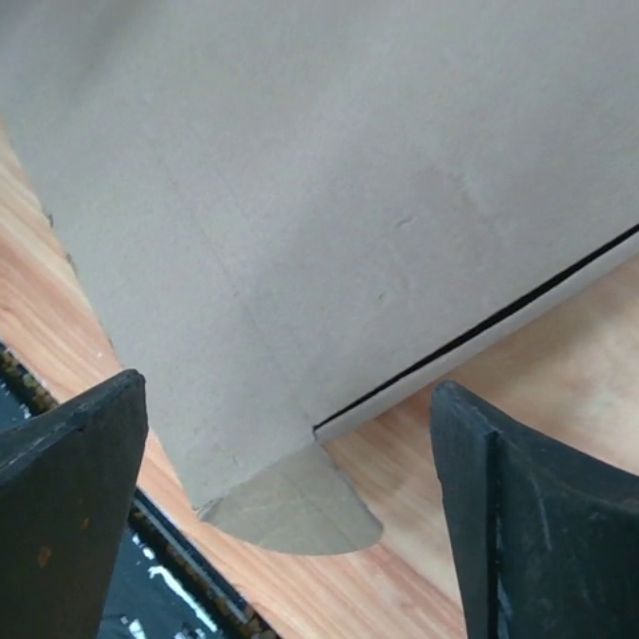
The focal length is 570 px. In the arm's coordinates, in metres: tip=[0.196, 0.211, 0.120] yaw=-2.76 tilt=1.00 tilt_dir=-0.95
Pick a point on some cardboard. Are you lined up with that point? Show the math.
Cardboard: at (329, 172)
Where the gripper would land if it went straight down: (339, 379)
Offset right in the image ≈ -0.002 m
Offset up in the image ≈ 0.070 m
Image right, in the arm's axes = (cos(yaw), sin(yaw)) = (cos(-2.76), sin(-2.76)) = (-0.928, -0.372)
Image up, in the arm's axes = (-sin(yaw), cos(yaw)) = (0.372, -0.928)
Move = offset right × image right + offset up × image up = -0.002 × (-0.928, -0.372) + 0.070 × (0.372, -0.928) = (0.028, -0.064) m
Goal = tip + move = (0.196, 0.211) + (0.028, -0.064) = (0.224, 0.147) m
Distance to move = √(0.028² + (-0.064)²) = 0.070 m
Lined up (within 0.02 m)? 0.070 ≥ 0.02, so no
